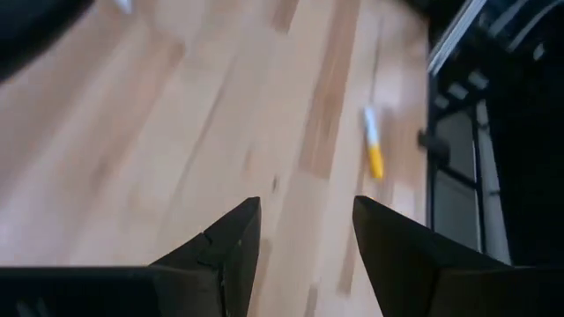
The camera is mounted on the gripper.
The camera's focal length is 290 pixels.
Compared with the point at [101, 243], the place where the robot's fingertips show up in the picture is higher.
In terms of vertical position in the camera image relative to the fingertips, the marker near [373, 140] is further up.
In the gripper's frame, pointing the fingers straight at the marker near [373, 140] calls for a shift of 9.1 cm to the right and 3.4 cm down.
